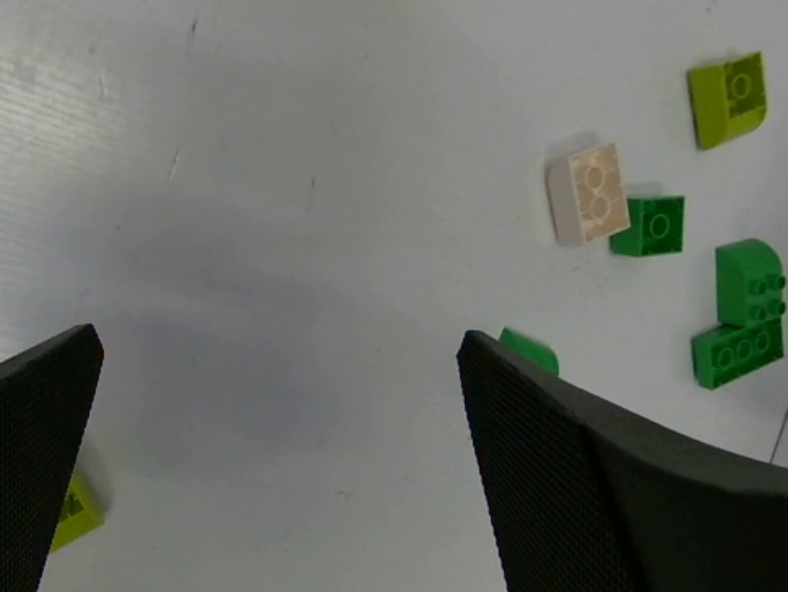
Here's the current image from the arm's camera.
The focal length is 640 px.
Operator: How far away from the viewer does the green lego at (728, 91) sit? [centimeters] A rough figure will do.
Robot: Estimated at 35 cm.
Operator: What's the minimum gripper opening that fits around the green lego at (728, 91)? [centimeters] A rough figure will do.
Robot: 4 cm, roughly.
